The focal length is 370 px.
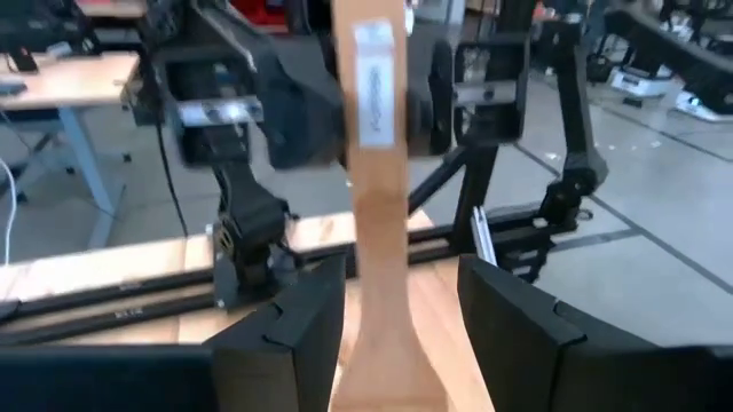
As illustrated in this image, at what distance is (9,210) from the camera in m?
2.084

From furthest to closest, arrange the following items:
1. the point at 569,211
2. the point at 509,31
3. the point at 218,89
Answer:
the point at 569,211
the point at 509,31
the point at 218,89

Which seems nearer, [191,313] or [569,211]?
[191,313]

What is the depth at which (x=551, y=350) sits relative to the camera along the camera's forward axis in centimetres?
6.1

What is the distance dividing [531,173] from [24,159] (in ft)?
11.480

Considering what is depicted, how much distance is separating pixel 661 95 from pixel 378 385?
6165 mm

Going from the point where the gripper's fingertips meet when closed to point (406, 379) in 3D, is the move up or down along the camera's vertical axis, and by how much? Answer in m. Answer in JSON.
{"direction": "down", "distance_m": 0.053}

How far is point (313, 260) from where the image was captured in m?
0.631

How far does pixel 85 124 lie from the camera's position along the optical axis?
6.001 ft

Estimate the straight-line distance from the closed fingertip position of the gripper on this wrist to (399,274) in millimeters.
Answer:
35

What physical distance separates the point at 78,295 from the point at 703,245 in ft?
9.474

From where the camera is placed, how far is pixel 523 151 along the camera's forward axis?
314.3 cm

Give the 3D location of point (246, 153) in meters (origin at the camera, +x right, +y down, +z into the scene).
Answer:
(-0.066, -0.030, 0.199)

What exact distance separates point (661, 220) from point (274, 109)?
2.906 meters

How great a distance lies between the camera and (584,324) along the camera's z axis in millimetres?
64

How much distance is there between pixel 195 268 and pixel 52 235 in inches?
74.87

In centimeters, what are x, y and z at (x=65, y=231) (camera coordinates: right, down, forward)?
(-161.7, 11.7, 195.1)

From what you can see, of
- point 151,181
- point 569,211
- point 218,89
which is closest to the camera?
point 218,89

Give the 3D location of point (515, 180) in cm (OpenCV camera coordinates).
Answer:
(106.9, -21.6, 270.6)

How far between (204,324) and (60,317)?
197 millimetres

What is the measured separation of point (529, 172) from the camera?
2823mm

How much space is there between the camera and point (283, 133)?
16.8 cm

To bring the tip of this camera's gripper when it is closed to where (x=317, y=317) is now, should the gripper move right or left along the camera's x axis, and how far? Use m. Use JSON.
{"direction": "left", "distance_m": 0.020}

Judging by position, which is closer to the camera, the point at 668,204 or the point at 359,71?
the point at 359,71

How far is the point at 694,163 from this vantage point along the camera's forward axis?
3.126m

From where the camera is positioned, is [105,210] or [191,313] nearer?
[191,313]

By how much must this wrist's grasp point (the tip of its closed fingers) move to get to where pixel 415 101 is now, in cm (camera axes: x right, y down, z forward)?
(0.5, -5.4, 1.0)
